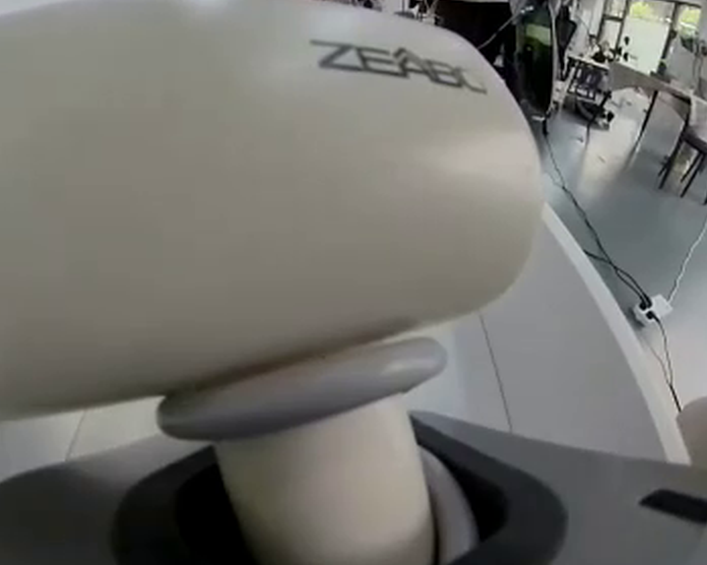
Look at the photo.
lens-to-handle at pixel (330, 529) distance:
6.2 cm.
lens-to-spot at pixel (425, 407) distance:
18.1 cm.
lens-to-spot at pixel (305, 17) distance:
4.5 cm.
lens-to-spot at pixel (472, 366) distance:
19.8 cm.
